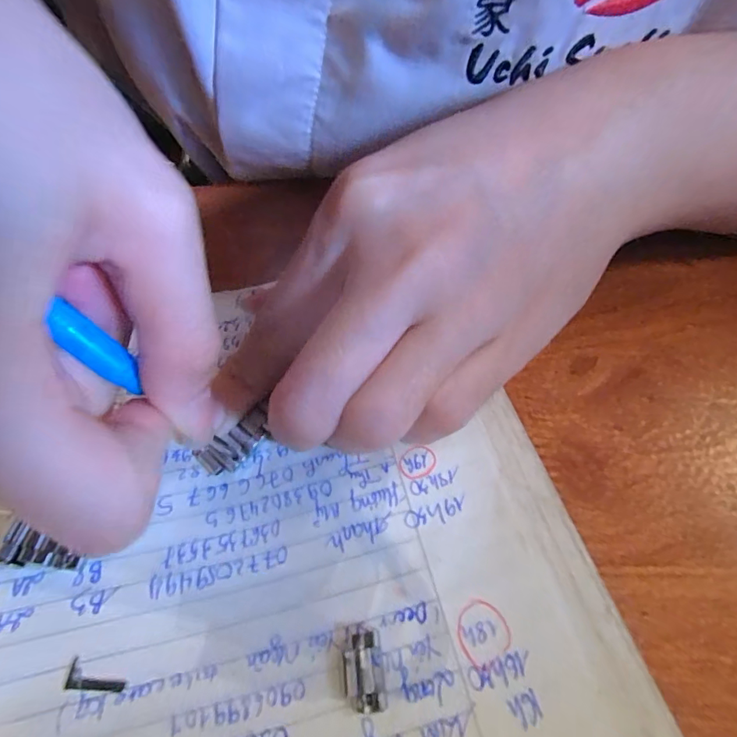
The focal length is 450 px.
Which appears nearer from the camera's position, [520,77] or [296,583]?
[296,583]

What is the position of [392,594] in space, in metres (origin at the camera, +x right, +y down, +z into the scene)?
(0.006, 0.053, 0.104)

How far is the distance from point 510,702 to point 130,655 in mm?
80

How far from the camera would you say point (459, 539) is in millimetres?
109

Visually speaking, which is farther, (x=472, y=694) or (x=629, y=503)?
(x=629, y=503)

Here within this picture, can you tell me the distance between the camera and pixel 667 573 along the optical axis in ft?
0.351

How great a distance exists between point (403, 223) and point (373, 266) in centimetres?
1.1

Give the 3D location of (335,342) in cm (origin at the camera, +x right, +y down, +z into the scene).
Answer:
(-0.7, -0.6, 9.6)

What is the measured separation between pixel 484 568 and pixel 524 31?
0.141 meters

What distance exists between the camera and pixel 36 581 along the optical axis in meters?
0.104

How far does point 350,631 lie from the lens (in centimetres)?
10.0

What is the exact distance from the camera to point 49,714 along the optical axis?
0.089m

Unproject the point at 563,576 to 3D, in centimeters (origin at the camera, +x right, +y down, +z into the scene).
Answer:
(4.5, 4.8, 10.3)

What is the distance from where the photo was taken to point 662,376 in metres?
0.134

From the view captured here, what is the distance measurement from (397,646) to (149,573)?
0.061 m

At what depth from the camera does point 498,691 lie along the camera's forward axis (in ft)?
0.300

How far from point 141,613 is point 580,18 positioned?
18.6 centimetres

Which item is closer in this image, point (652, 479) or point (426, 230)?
point (426, 230)

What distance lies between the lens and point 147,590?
105 mm

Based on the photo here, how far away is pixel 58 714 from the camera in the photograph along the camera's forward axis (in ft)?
0.293
